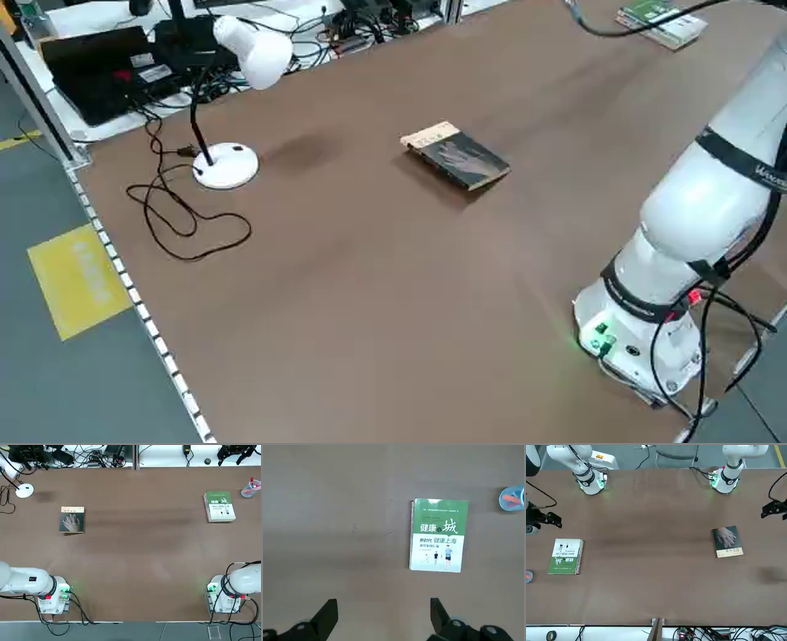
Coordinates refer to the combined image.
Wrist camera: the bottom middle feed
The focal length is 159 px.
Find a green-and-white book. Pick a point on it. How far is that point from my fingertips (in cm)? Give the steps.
Where the fingertips would meet: pixel (385, 599), depth: about 15.6 cm
Green-and-white book: pixel (438, 535), depth: about 52.4 cm
Forward = object depth - fingertip depth = 52.4 - 15.6 = 36.8 cm
Right of the fingertips: about 15.5 cm
Down from the fingertips: about -8.2 cm
Distance = sqrt(forward^2 + right^2 + down^2) = sqrt(36.8^2 + 15.5^2 + (-8.2)^2) = 40.8 cm
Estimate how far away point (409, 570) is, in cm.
58.5
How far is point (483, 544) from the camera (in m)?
0.571
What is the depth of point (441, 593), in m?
0.599
